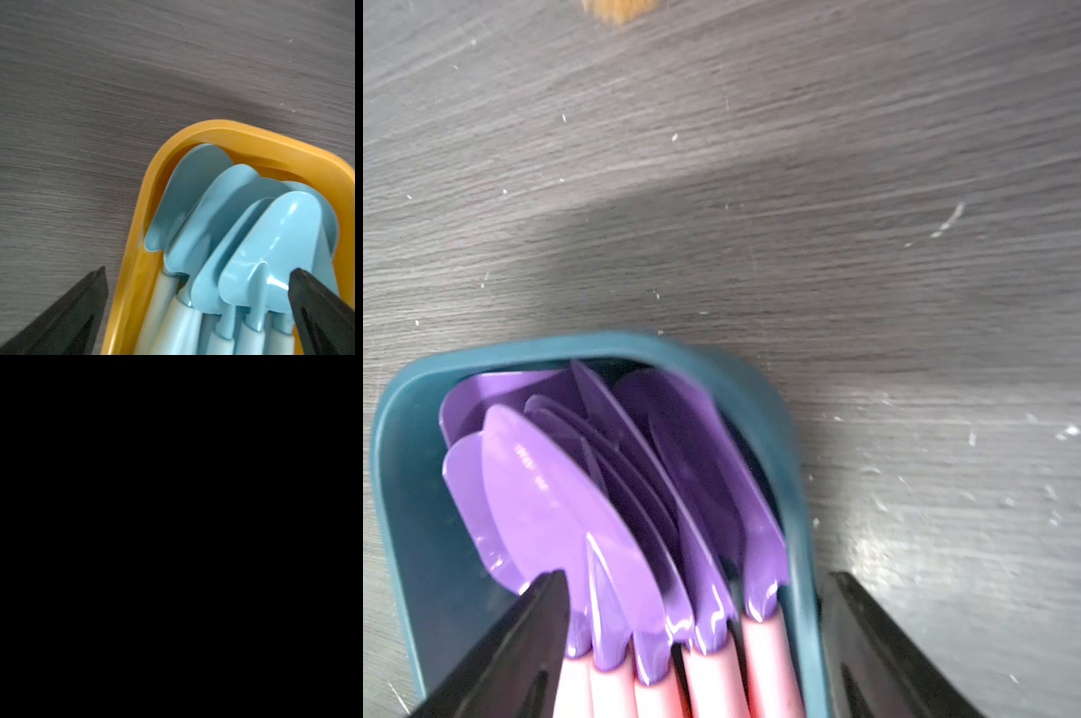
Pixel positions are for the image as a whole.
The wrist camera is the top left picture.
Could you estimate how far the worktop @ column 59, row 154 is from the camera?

About 17.3 centimeters.

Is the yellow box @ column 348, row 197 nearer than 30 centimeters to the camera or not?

yes

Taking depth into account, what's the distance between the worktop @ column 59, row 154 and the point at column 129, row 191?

I get 6.3 centimeters.

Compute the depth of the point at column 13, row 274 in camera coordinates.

The camera is 16.2 centimeters from the point at column 13, row 274.

